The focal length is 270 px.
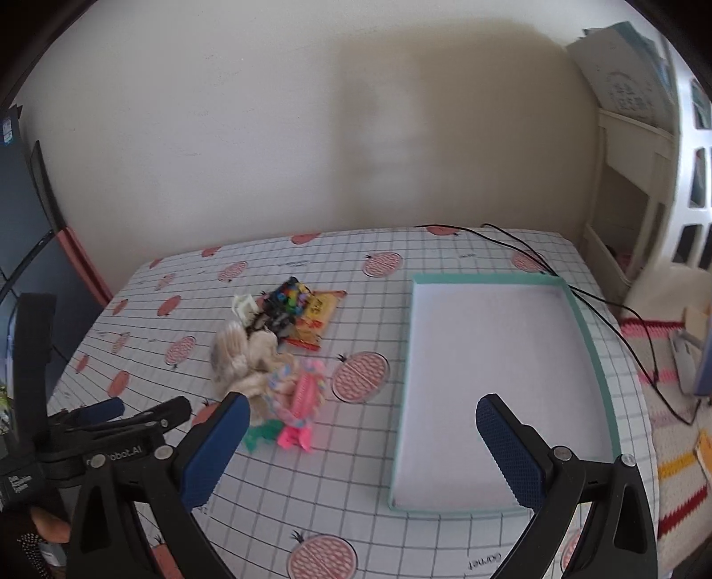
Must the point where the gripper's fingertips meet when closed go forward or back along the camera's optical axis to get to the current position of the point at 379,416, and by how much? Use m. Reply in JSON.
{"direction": "forward", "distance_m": 0.145}

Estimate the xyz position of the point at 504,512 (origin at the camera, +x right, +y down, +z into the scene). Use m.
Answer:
(0.130, 0.181, 0.175)

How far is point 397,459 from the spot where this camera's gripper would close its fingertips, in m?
0.15

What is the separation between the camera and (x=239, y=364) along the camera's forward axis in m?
0.28

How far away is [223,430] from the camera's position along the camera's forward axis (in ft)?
0.27

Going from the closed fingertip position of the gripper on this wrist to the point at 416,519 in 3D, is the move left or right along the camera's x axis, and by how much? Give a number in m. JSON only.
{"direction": "right", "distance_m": 0.048}

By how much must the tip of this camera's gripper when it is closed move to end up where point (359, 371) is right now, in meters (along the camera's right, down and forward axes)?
(-0.004, 0.031, 0.190)

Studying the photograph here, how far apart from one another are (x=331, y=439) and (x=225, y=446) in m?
0.20

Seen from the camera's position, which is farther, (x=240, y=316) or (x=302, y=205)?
(x=302, y=205)

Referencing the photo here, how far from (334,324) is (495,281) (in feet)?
0.78

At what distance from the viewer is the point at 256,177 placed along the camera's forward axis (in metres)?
0.57

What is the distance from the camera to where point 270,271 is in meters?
0.51

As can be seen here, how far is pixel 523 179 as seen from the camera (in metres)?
0.45

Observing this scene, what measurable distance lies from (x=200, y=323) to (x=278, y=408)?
0.977ft

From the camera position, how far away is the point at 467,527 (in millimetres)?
175

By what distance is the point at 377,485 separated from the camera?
22.3 cm

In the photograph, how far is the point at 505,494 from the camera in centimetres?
18.6

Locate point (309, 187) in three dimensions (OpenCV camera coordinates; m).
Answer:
(-0.120, -0.291, 0.576)

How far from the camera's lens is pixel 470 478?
0.679 ft

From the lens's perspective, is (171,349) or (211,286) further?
(211,286)

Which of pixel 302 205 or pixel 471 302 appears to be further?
pixel 302 205

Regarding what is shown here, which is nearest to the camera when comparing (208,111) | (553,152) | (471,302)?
(471,302)

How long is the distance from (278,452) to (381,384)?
0.456ft

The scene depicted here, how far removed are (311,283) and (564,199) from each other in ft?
1.88

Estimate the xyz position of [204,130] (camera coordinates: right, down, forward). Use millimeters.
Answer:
(-391, -457, 484)

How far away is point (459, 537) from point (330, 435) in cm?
16.8

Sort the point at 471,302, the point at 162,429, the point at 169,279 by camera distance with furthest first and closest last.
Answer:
the point at 169,279 → the point at 471,302 → the point at 162,429
